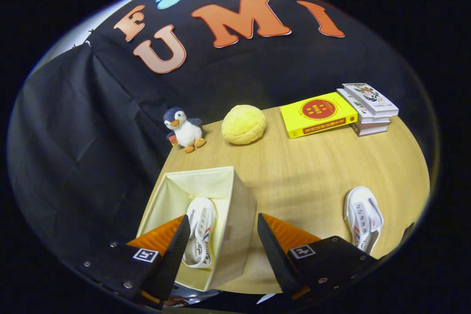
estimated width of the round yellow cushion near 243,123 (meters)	0.147
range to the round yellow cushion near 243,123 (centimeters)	44.5
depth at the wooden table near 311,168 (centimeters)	33.9
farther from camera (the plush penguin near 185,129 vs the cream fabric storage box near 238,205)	plush penguin
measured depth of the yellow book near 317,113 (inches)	15.1
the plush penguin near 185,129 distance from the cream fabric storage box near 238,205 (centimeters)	43.3
